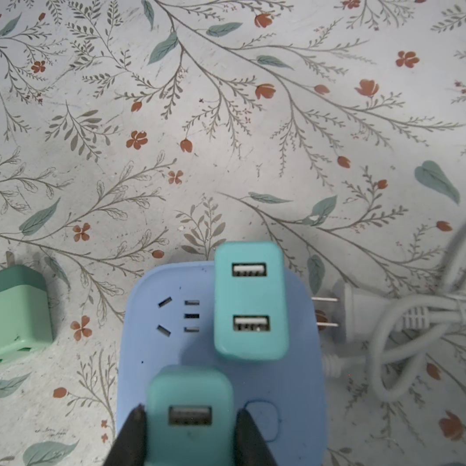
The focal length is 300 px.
- Is the teal two-port plug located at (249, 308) too wide to be grasped by fingers that can open only to 6 cm?
= No
- Compared with the blue socket block located at (167, 332), which side is the teal two-port plug on in the image, left or right?
= right
